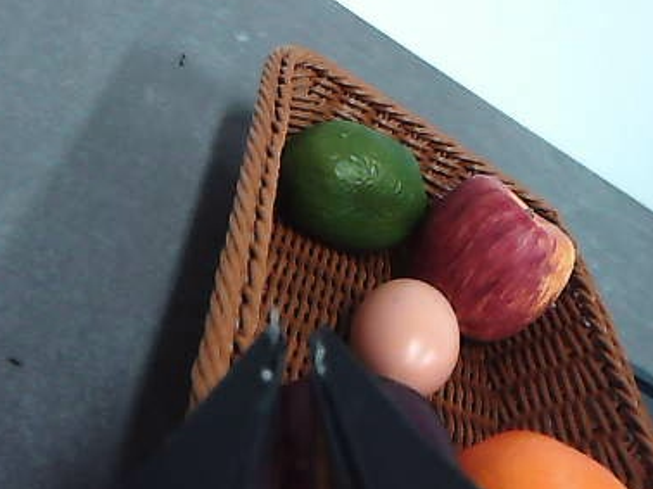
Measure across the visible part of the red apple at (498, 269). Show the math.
Physical size ≈ 7.0 cm
Edges: (434, 205), (543, 314)
Size in the image = sqrt((543 - 434)^2 + (314 - 205)^2) = 154 px
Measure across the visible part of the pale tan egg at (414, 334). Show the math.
Physical size ≈ 4.3 cm
Edges: (358, 307), (459, 356)
Size in the image = sqrt((459 - 358)^2 + (356 - 307)^2) = 112 px
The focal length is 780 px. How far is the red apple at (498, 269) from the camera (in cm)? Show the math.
Depth = focal length * physical size / size in the image = 780 * 7.0 / 154 = 35.5 cm
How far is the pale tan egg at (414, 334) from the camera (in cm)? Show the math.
Depth = focal length * physical size / size in the image = 780 * 4.3 / 112 = 29.9 cm
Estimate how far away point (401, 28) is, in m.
0.763
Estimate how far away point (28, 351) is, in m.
0.249
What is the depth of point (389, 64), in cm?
68.7
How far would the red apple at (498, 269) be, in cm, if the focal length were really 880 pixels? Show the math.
Depth = focal length * physical size / size in the image = 880 * 7.0 / 154 = 40.0 cm
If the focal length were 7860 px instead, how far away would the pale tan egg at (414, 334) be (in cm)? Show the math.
Depth = focal length * physical size / size in the image = 7860 * 4.3 / 112 = 301.8 cm
